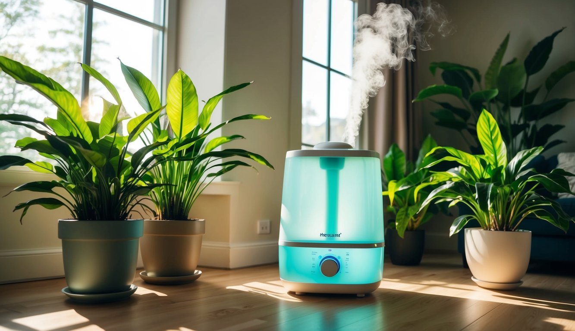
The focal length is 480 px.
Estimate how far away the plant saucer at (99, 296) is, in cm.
154.3
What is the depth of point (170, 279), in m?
1.94
